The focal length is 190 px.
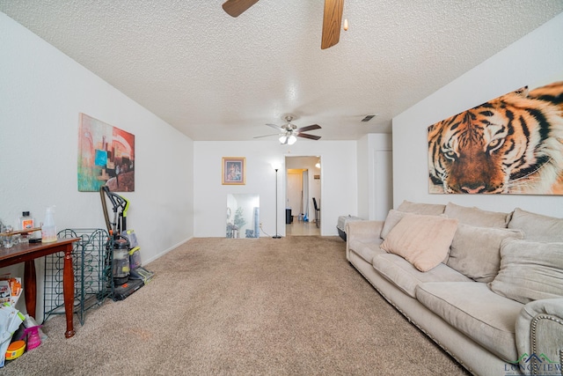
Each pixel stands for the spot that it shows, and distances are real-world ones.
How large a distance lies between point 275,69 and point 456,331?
2.58 m

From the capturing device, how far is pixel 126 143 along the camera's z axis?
2588mm

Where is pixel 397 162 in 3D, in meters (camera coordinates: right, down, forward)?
(2.00, -0.44, 3.31)

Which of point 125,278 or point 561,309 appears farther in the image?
point 125,278

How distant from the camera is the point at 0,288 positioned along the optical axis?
4.31 ft

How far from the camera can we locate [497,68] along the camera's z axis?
1.80 m

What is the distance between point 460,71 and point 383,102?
87 cm

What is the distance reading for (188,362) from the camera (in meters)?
1.24

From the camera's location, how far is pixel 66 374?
1164 millimetres

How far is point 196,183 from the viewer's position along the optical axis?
4926 millimetres

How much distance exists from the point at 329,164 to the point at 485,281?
150 inches

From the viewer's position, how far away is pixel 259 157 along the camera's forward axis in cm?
496

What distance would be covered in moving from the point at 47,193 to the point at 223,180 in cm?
331

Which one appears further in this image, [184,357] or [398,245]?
[398,245]

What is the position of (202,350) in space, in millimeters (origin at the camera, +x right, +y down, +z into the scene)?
(-547, 1131, 1333)

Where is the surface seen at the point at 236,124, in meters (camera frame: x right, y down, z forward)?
(-0.88, -1.23, 3.72)

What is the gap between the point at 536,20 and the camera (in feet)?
4.80

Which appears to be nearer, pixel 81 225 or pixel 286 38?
pixel 286 38

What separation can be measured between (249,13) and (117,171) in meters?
2.38

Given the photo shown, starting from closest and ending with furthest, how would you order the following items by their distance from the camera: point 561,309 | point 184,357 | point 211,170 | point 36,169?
point 561,309
point 184,357
point 36,169
point 211,170

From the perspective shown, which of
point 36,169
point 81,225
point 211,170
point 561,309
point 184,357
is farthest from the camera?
point 211,170

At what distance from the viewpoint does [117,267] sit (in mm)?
2078

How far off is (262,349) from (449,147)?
2.82 m
